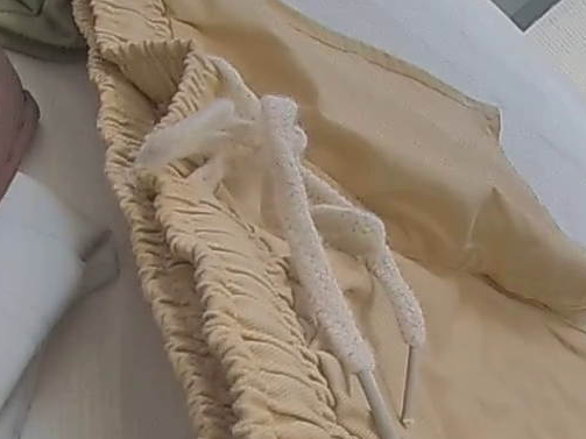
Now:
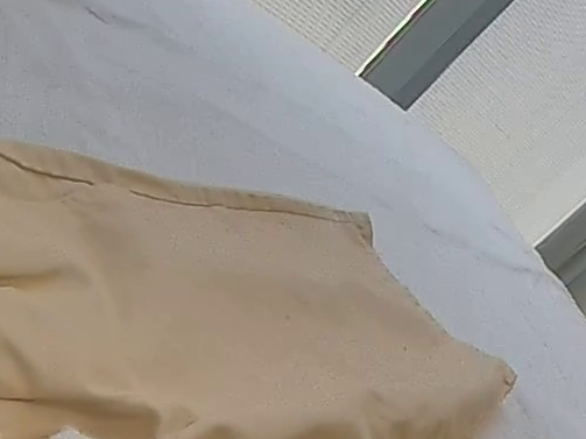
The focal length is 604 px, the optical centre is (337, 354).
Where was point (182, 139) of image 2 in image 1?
[313, 2]
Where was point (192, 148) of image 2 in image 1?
[323, 11]
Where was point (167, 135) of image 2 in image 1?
out of view
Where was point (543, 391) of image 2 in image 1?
out of view
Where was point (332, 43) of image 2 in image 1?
out of view
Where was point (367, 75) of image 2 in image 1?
out of view
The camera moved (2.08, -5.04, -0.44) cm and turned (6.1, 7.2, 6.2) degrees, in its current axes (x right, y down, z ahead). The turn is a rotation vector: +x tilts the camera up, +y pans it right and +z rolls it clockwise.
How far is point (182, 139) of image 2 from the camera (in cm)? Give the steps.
In image 1: (313, 2)
Lens distortion: too large to triangulate
Estimated depth ≈ 44.9 cm
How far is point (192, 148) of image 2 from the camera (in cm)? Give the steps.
In image 1: (323, 11)
Lens distortion: too large to triangulate
Estimated depth ≈ 45.0 cm
